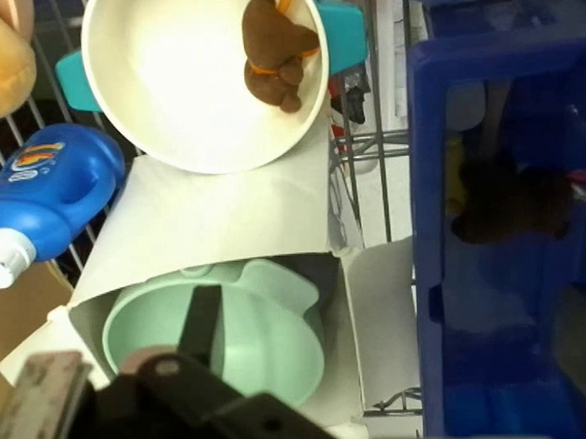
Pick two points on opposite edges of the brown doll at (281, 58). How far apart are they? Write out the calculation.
Actual size ≈ 5.7 cm
Opposite edges: (279, 4), (283, 111)
Apparent size = √((283 − 279)² + (111 − 4)²) = 107 px
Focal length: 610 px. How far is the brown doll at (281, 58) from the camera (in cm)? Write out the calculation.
Distance from the camera = focal length × actual size / apparent size = 610 × 5.7 / 107 = 32.5 cm
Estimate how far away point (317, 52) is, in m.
0.323
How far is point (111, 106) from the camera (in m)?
0.329
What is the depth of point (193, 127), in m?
0.363
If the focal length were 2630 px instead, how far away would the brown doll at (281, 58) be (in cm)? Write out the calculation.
Distance from the camera = focal length × actual size / apparent size = 2630 × 5.7 / 107 = 140.1 cm
